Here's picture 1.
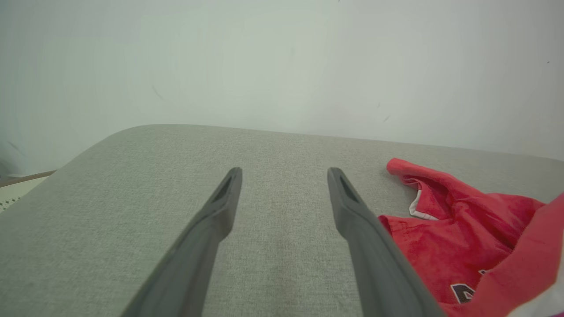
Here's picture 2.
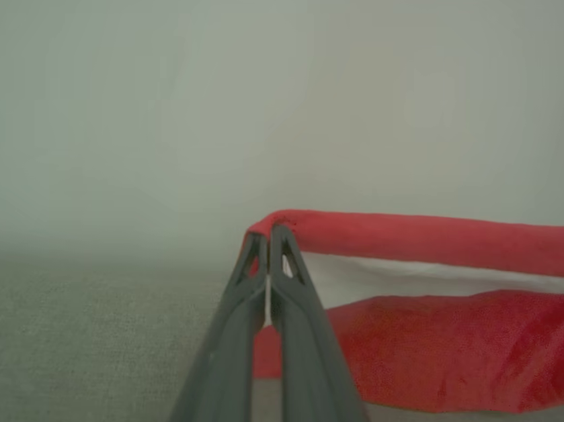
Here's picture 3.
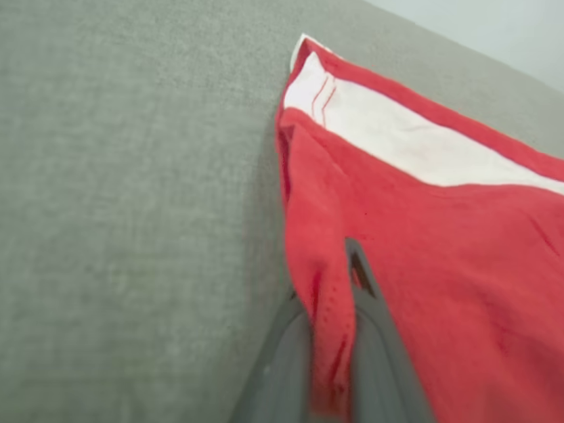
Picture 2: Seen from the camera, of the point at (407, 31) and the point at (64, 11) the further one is the point at (407, 31).
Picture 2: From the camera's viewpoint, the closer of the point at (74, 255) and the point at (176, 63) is the point at (176, 63).
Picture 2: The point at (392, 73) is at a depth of thirty centimetres.
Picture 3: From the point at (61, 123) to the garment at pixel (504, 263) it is seventeen centimetres.
